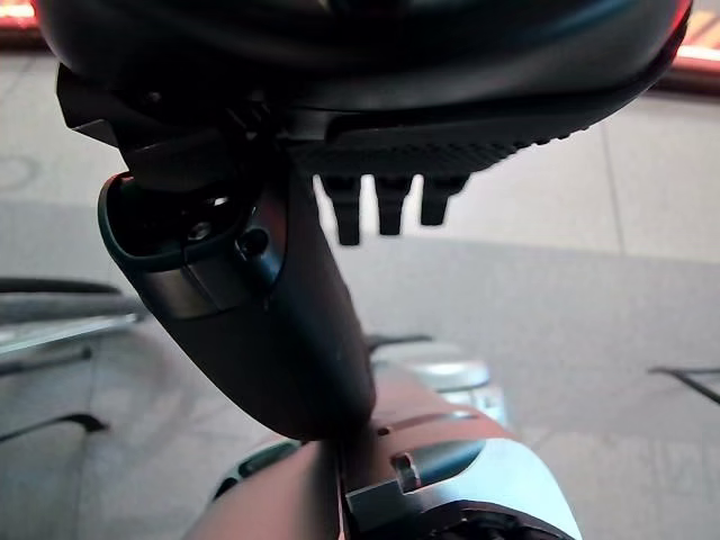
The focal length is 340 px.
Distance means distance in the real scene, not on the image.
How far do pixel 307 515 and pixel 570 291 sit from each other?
27.45 inches

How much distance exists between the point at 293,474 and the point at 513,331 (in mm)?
610

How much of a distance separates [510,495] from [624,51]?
0.248ft

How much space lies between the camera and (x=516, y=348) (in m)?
0.598

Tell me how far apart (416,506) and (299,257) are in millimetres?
52

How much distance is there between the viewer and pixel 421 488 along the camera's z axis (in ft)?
0.219

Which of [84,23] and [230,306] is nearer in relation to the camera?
[84,23]

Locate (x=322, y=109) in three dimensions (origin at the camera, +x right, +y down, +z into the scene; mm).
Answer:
(-6, -27, 54)

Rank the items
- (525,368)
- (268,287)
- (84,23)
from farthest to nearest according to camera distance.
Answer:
(525,368), (268,287), (84,23)

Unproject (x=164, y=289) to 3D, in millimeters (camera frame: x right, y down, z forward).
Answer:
(-32, 2, 56)

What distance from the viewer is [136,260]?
0.176ft

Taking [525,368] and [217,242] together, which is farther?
[525,368]

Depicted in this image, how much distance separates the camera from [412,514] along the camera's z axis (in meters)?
0.063

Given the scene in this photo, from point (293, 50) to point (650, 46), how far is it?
4.6cm

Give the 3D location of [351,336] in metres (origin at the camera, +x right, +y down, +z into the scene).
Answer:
(-0.002, 0.014, 0.081)

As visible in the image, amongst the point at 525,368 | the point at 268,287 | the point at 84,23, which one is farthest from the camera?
the point at 525,368

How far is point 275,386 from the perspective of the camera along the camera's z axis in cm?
7.2

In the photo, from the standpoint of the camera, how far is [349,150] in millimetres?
64

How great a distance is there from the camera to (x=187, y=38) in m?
0.039

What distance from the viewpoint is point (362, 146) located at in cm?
6.4

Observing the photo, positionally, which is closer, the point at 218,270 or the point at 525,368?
the point at 218,270

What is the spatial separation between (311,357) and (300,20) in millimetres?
55

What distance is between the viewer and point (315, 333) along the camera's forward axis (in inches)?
2.71
